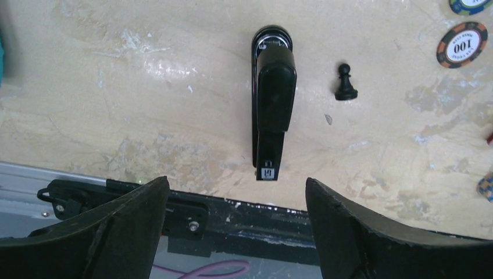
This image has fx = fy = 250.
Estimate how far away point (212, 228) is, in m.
0.358
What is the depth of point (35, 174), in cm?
30.8
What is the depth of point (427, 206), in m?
0.338
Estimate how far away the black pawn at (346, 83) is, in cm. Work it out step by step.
Physical size ~ 3.1 cm
Edges: (345, 100), (349, 66)
Size in the image = sqrt((349 - 345)**2 + (100 - 66)**2) = 34 px
Depth = focal length * physical size / size in the image = 250 * 3.1 / 34 = 22.8 cm
